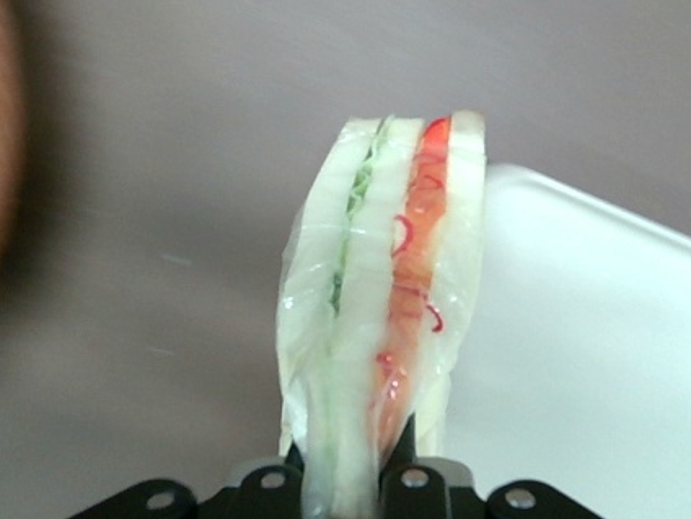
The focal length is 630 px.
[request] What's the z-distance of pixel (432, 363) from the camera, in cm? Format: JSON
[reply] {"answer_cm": 13.9}
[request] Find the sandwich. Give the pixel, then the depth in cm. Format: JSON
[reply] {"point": [382, 301], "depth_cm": 14.0}
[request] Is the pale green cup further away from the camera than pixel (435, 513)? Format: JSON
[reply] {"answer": null}
